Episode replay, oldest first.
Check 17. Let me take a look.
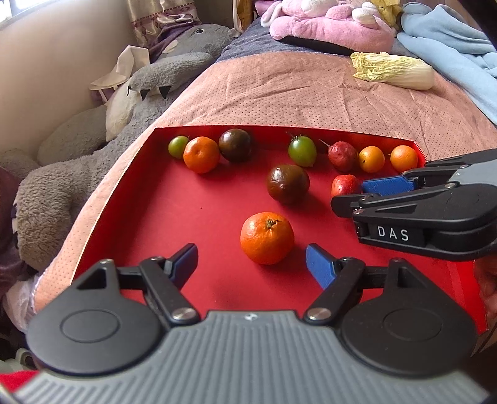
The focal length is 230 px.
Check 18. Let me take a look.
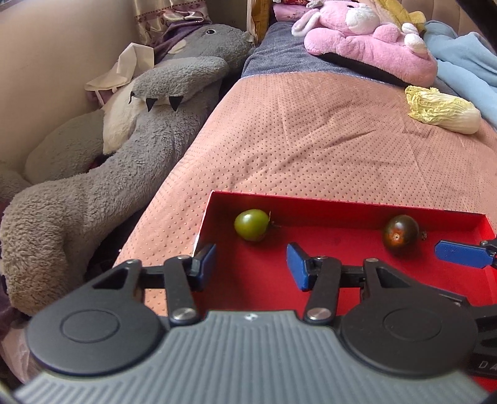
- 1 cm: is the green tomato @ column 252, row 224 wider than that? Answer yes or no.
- Yes
